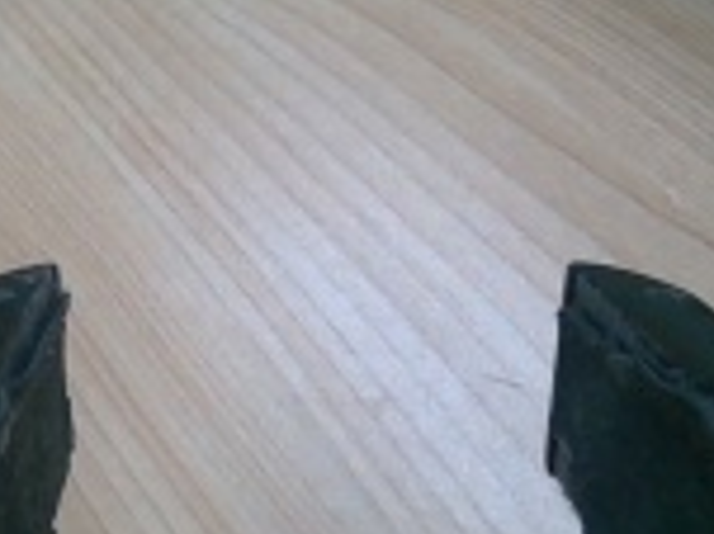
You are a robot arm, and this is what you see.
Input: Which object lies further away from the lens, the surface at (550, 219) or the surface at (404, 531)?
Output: surface at (550, 219)
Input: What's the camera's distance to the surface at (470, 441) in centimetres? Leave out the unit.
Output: 17.7
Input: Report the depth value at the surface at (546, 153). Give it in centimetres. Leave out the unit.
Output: 20.6
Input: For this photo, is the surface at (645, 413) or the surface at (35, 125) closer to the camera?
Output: surface at (645, 413)
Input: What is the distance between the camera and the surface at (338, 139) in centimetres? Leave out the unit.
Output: 21.2
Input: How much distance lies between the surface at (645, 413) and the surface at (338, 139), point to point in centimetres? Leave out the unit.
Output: 13.4
